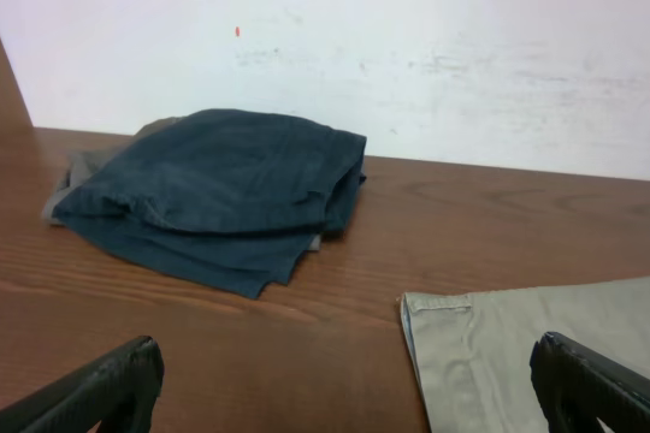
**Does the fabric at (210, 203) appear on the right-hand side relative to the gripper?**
no

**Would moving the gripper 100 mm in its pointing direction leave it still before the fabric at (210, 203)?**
yes

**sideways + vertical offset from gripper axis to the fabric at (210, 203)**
135 mm to the left, then 85 mm down

